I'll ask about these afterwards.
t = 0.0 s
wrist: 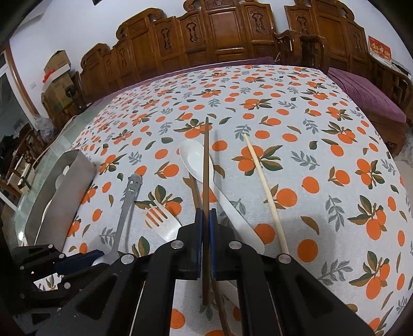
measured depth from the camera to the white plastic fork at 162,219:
0.161 meters
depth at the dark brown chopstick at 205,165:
0.153 meters
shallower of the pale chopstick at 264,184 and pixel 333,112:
The pale chopstick at 264,184
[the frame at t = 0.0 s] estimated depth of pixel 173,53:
0.953 meters
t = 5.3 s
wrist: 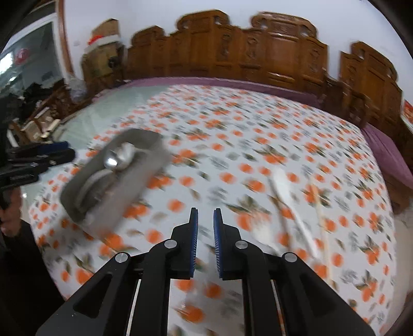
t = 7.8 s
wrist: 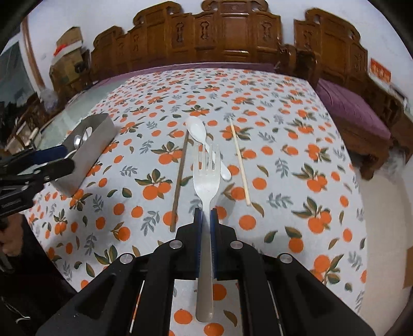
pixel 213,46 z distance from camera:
0.952 meters
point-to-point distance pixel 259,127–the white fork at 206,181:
0.206 meters
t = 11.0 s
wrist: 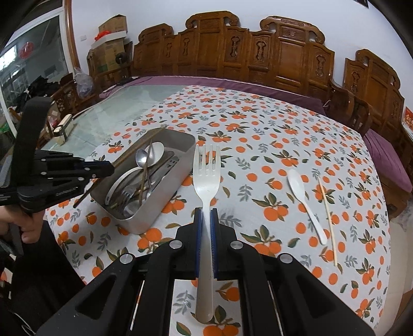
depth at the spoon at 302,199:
0.253 meters
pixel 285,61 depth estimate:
0.867 meters
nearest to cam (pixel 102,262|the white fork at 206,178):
The white fork at 206,178
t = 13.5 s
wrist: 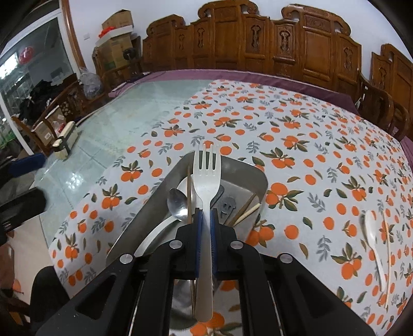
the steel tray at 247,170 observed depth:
0.201 meters
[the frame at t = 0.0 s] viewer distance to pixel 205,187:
0.139 meters
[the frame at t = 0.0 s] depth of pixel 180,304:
0.103 meters
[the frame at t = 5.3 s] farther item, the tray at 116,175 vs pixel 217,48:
Pixel 217,48
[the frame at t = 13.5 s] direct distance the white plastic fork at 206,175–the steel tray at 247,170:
0.074 meters
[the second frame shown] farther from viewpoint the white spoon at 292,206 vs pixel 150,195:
Pixel 150,195
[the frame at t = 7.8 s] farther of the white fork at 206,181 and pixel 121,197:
Pixel 121,197
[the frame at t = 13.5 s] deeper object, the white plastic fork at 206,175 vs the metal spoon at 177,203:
The metal spoon
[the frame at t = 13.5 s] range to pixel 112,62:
1.214 meters
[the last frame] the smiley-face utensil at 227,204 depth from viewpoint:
0.219 meters
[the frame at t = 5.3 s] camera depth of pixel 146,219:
0.216 meters
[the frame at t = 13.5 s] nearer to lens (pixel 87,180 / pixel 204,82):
Pixel 87,180
